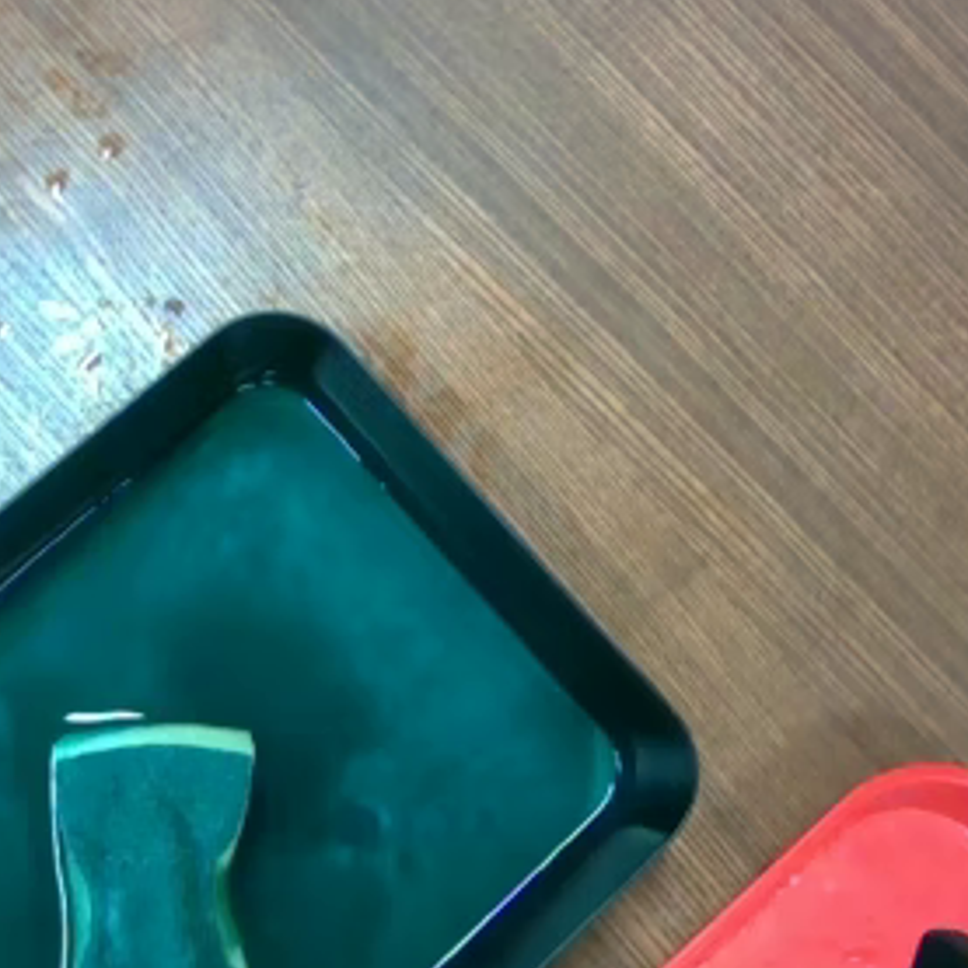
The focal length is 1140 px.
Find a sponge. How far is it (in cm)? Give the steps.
Pixel: (145, 781)
Edges: (64, 903), (224, 900)
Size in the image = √((224 - 64)² + (903 - 900)²) = 160 px
Actual size ≈ 4.2 cm
Distance from the camera = focal length × actual size / size in the image = 1140 × 4.2 / 160 = 29.9 cm
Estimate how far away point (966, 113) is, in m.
0.40
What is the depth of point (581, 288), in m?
0.37
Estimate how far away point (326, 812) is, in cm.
33.6
